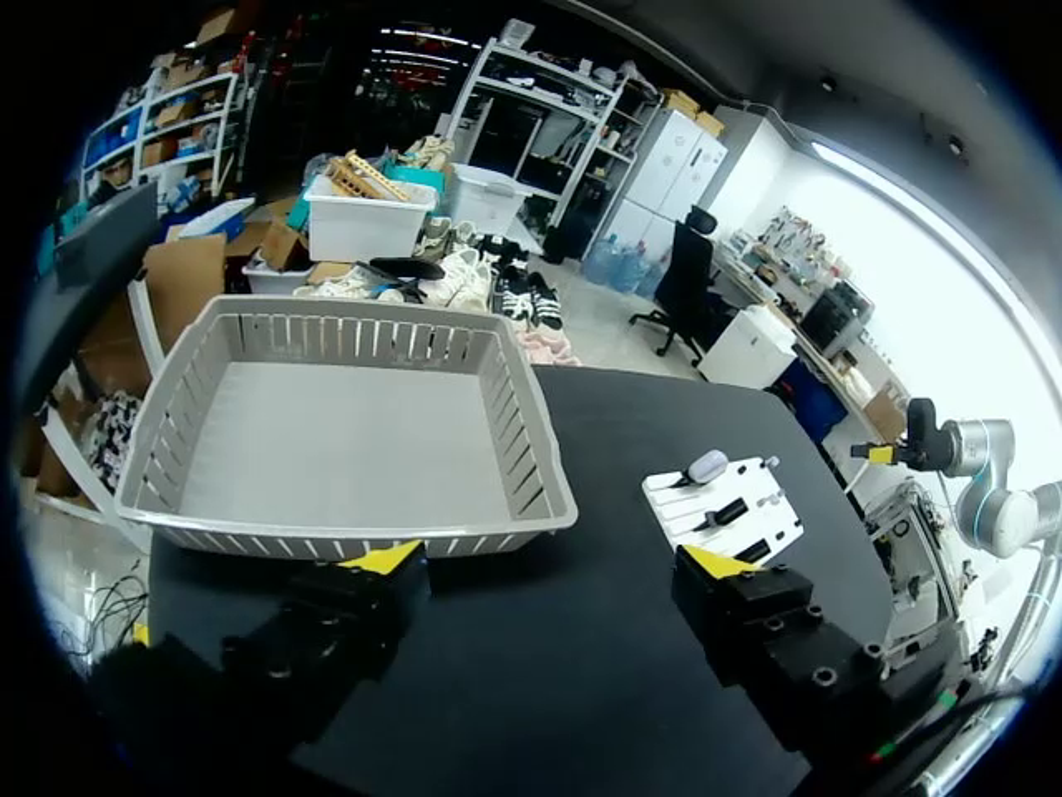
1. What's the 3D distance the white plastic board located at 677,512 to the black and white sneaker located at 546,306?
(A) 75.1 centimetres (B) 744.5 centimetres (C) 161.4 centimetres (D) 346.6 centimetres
A
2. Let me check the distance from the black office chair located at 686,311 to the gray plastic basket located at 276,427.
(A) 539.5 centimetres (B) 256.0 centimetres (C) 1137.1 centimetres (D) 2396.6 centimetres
B
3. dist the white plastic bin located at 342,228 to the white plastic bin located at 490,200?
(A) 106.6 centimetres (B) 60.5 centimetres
B
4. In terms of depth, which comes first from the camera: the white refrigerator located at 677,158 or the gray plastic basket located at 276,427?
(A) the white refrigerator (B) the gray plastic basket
B
